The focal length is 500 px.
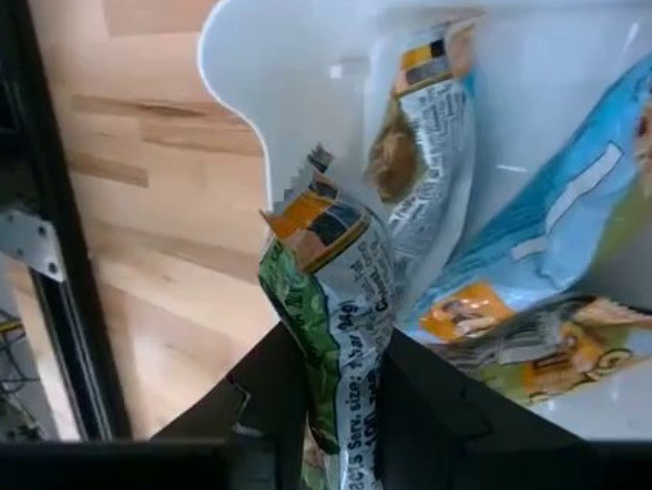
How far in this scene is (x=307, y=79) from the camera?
156 millimetres

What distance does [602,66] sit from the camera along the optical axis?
0.14 meters

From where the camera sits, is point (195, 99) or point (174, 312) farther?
point (174, 312)

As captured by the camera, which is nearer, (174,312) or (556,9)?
(556,9)

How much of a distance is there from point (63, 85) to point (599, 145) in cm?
31.1

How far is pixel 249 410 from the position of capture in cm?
6.4

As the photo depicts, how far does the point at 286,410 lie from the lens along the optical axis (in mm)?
65

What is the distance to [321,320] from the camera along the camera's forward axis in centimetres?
8.2

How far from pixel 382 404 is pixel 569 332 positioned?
0.09 m

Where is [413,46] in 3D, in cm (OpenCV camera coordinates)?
(2.6, -5.9, 15.0)

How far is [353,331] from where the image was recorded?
0.08 metres

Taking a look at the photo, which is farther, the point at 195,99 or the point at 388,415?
the point at 195,99

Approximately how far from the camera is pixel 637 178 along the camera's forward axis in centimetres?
12.7

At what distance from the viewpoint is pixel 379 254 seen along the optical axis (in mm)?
87

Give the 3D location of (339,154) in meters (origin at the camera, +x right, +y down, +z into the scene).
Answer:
(0.004, -0.032, 0.178)

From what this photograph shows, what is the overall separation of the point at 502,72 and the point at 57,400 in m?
0.56

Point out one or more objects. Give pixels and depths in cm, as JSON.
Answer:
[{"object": "gold-wrapped bars", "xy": [530, 329], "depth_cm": 16.8}, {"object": "green-and-gold shiny wrapped granola bar", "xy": [333, 321], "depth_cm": 8.1}, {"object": "white plastic bin", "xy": [252, 29], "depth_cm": 12.5}]
